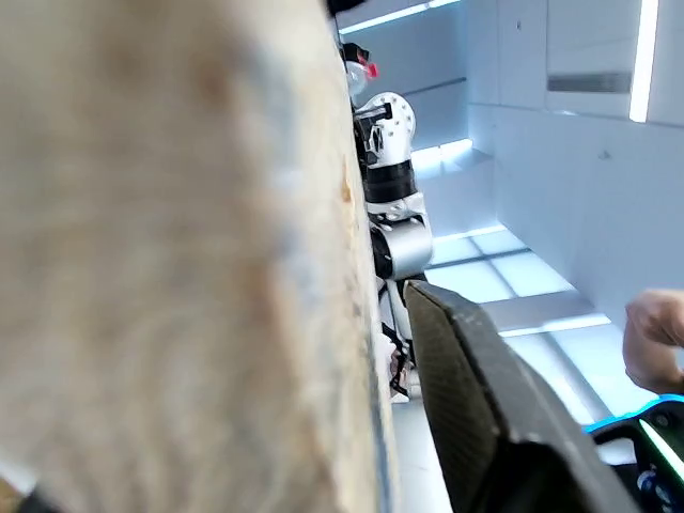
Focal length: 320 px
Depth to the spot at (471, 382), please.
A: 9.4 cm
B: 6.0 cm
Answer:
B: 6.0 cm
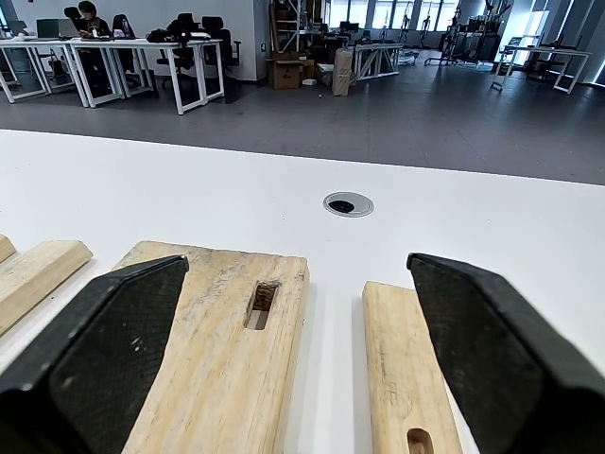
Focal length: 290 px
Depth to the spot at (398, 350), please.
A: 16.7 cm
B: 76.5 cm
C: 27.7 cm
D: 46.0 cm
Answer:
A: 16.7 cm
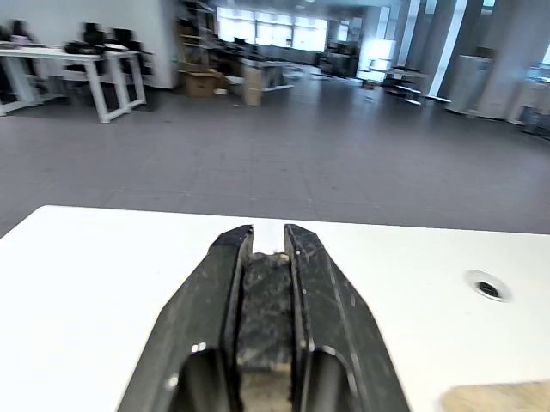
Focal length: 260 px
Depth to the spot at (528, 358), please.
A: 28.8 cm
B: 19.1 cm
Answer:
A: 28.8 cm
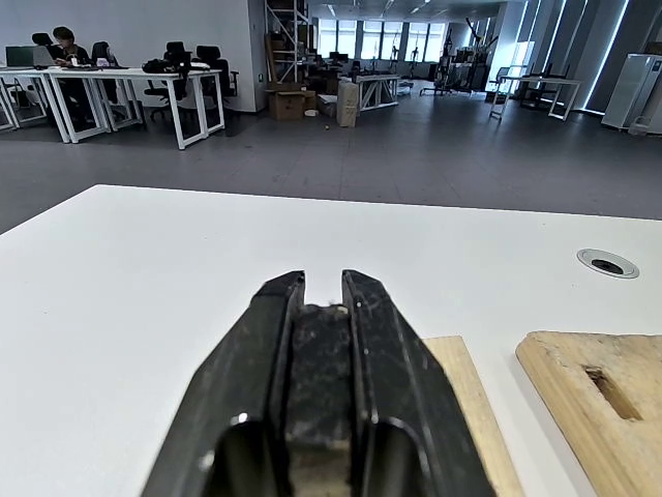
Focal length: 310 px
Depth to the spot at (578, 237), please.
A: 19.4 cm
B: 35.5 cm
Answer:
B: 35.5 cm
